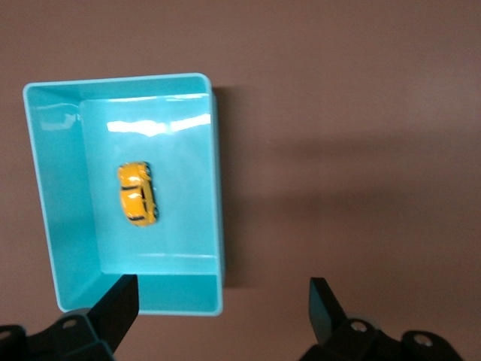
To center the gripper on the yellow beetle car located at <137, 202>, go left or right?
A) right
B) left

B

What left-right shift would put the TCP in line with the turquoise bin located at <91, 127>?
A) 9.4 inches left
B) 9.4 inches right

A

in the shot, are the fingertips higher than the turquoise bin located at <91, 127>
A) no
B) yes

A

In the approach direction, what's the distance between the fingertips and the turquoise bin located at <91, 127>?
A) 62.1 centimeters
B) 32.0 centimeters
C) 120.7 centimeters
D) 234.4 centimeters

B

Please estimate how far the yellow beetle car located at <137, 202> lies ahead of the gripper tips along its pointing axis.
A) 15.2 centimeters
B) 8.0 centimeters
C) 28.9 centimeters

C

